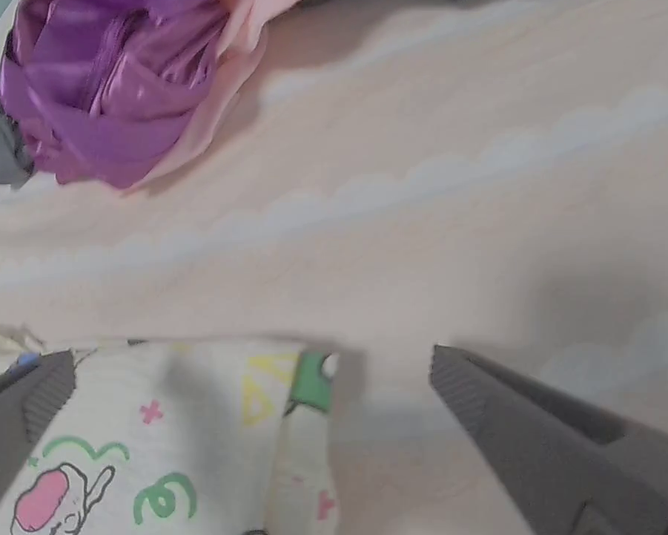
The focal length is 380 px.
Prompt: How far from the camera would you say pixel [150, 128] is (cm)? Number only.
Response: 14.2

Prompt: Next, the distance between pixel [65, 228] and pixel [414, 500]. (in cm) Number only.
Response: 22.5

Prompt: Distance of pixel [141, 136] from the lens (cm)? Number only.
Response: 14.3

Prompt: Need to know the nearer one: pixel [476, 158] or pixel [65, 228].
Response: pixel [476, 158]

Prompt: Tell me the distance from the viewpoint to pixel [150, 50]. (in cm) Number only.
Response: 12.6

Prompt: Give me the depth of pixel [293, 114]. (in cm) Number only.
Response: 17.2

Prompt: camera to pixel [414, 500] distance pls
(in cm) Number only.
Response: 11.2

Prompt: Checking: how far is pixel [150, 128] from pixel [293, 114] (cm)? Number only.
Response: 6.8

